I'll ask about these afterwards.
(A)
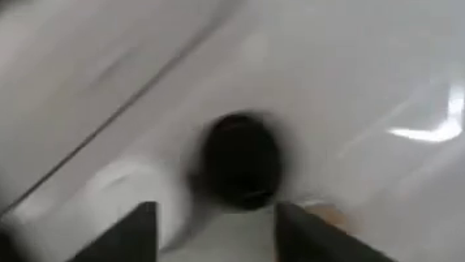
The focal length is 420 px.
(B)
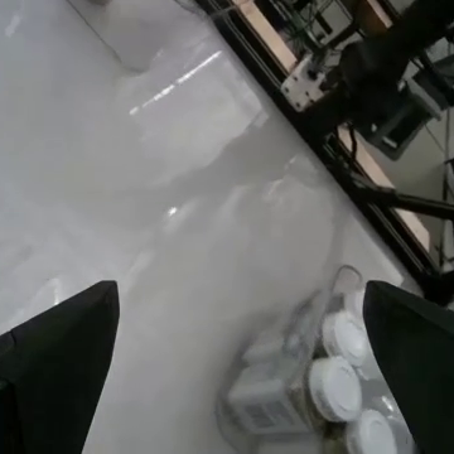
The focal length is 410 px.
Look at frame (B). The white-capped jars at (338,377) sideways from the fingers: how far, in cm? 8.4 centimetres to the right.
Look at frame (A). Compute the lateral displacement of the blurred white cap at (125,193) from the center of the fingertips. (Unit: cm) 5.2 centimetres to the left to line up with the blurred white cap at (125,193).
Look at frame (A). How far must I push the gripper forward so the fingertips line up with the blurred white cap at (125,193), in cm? Looks like 17.6 centimetres.
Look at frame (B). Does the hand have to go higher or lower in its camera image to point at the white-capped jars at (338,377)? Down from the camera's view.
